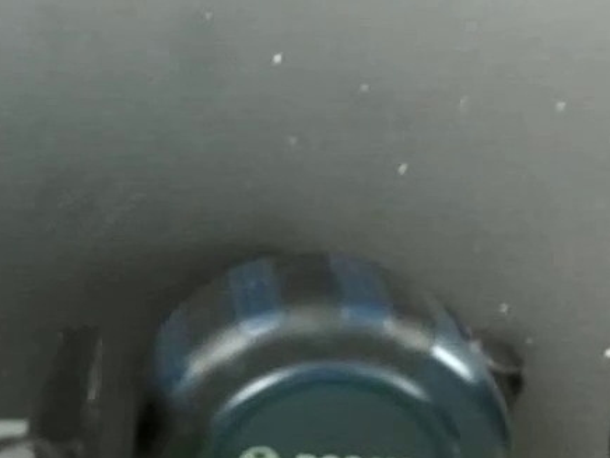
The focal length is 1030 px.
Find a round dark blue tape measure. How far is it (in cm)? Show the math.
Position in the image: (330, 437)
Endpoints: (141, 400), (508, 446)
Apparent size = √((508 - 141)² + (446 - 400)²) = 370 px
Actual size ≈ 5.7 cm
Depth = focal length × actual size / apparent size = 1030 × 5.7 / 370 = 15.9 cm
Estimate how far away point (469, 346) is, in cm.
15.7
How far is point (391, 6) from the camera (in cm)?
17.2
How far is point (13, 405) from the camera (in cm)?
19.1
